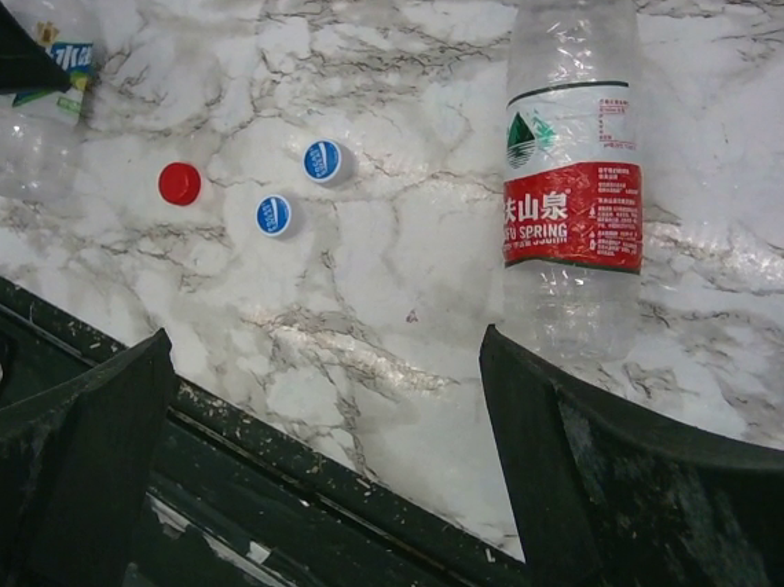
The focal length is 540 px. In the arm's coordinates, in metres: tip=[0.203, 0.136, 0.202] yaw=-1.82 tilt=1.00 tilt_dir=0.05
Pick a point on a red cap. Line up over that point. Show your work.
Red cap: at (180, 178)
Spot straight below the gripper: (470, 322)
Offset right in the picture ≈ -0.207 m
Offset up in the picture ≈ 0.106 m
Picture right, in the arm's axes = (cos(yaw), sin(yaw)) = (cos(-1.82), sin(-1.82)) = (-0.247, -0.969)
Picture up, in the arm's axes = (-sin(yaw), cos(yaw)) = (0.969, -0.247)
Move = offset right × picture right + offset up × picture up = -0.207 × (-0.247, -0.969) + 0.106 × (0.969, -0.247) = (0.154, 0.174) m
New position = tip + move = (0.203, 0.136) + (0.154, 0.174) = (0.357, 0.310) m
Distance to move = √(0.154² + 0.174²) = 0.232 m
Already lined up (within 0.02 m)? 0.232 ≥ 0.02, so no
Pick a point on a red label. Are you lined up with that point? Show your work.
Red label: at (574, 215)
Spot straight below the gripper: (470, 322)
Offset right in the picture ≈ 0.061 m
Offset up in the picture ≈ 0.051 m
Picture right, in the arm's axes = (cos(yaw), sin(yaw)) = (cos(-1.82), sin(-1.82)) = (-0.247, -0.969)
Picture up, in the arm's axes = (-sin(yaw), cos(yaw)) = (0.969, -0.247)
Move = offset right × picture right + offset up × picture up = 0.061 × (-0.247, -0.969) + 0.051 × (0.969, -0.247) = (0.034, -0.072) m
New position = tip + move = (0.203, 0.136) + (0.034, -0.072) = (0.237, 0.064) m
Distance to move = √(0.034² + (-0.072)²) = 0.080 m
Lined up (within 0.02 m)? 0.080 ≥ 0.02, so no
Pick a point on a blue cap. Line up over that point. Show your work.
Blue cap: at (275, 209)
Spot straight below the gripper: (470, 322)
Offset right in the picture ≈ -0.123 m
Offset up in the picture ≈ 0.075 m
Picture right, in the arm's axes = (cos(yaw), sin(yaw)) = (cos(-1.82), sin(-1.82)) = (-0.247, -0.969)
Picture up, in the arm's axes = (-sin(yaw), cos(yaw)) = (0.969, -0.247)
Move = offset right × picture right + offset up × picture up = -0.123 × (-0.247, -0.969) + 0.075 × (0.969, -0.247) = (0.103, 0.101) m
New position = tip + move = (0.203, 0.136) + (0.103, 0.101) = (0.306, 0.237) m
Distance to move = √(0.103² + 0.101²) = 0.144 m
Already lined up (within 0.02 m)? 0.144 ≥ 0.02, so no
